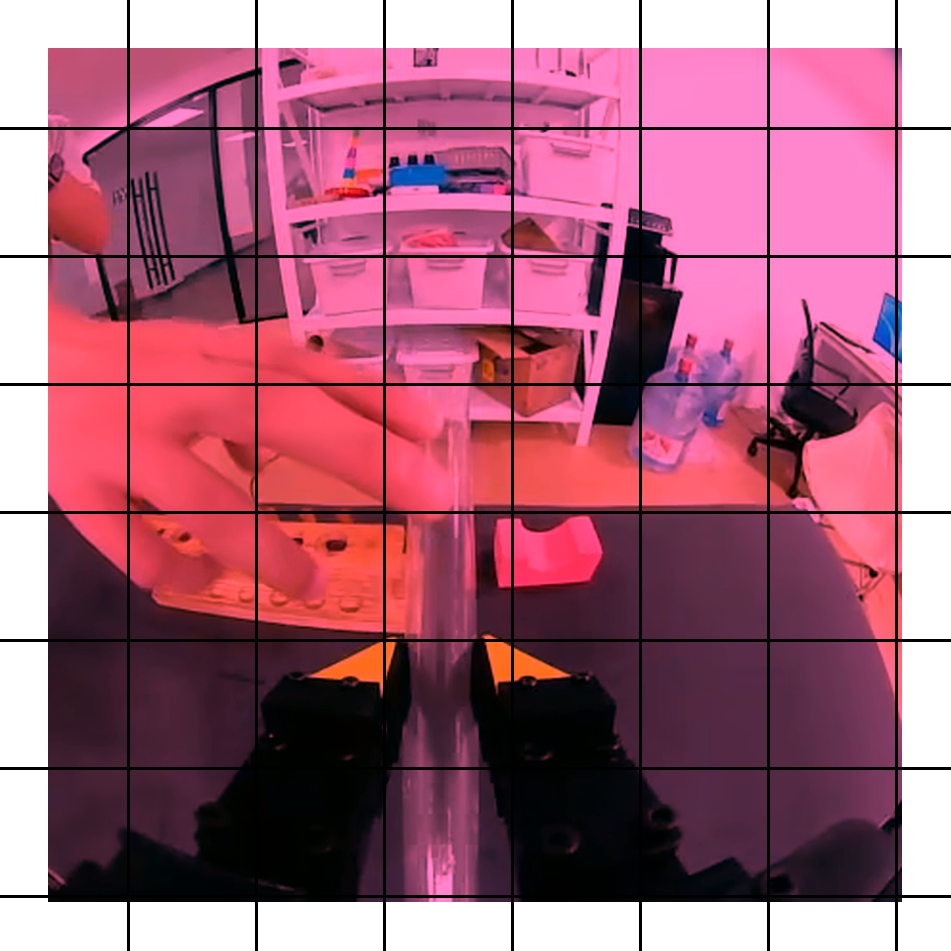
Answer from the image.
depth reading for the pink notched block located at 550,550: 31.9 cm
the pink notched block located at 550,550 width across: 4.6 cm
